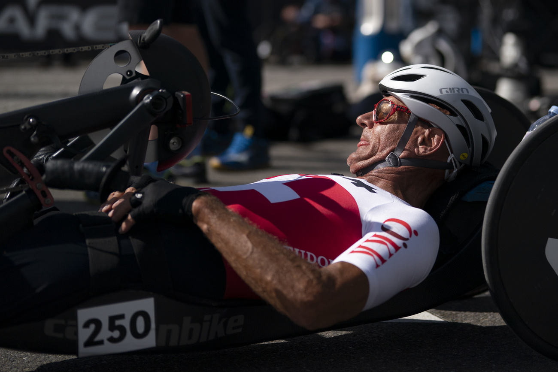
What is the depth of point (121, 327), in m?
1.968
